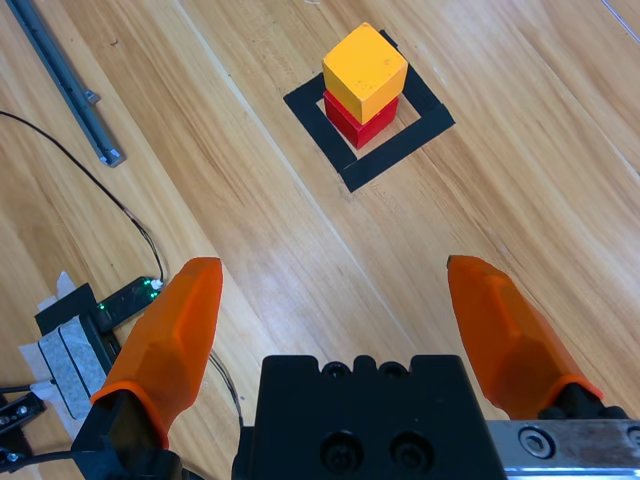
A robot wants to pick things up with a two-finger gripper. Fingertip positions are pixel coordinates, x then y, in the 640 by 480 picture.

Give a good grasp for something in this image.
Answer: [[318, 68], [408, 108]]

